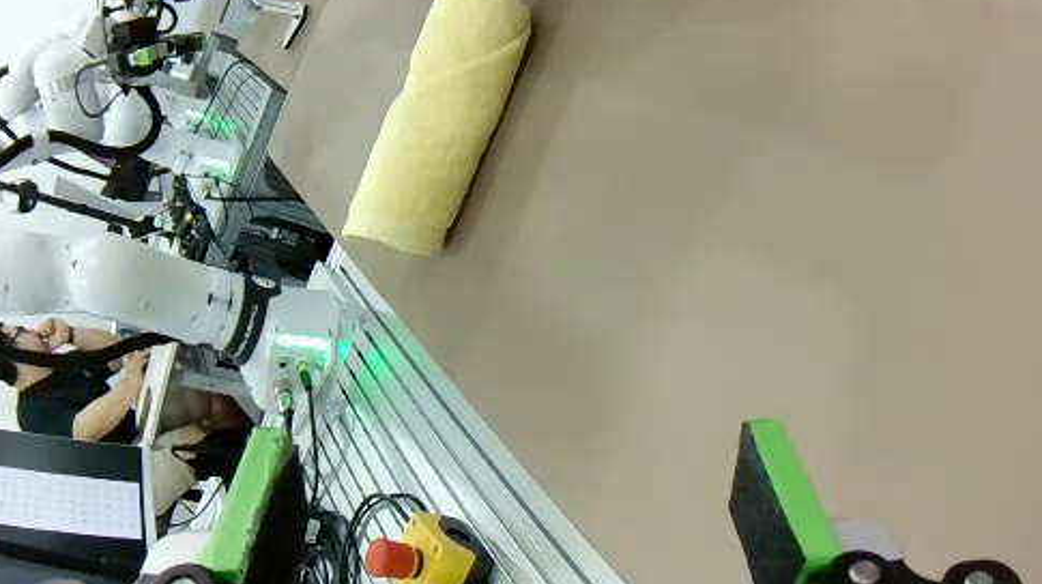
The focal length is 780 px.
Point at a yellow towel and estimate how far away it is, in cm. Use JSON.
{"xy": [437, 119], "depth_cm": 56.6}
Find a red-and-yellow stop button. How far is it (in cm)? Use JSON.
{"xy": [415, 559], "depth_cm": 66.1}
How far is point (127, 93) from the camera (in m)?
1.102
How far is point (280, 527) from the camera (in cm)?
12.4
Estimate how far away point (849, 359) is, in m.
0.310
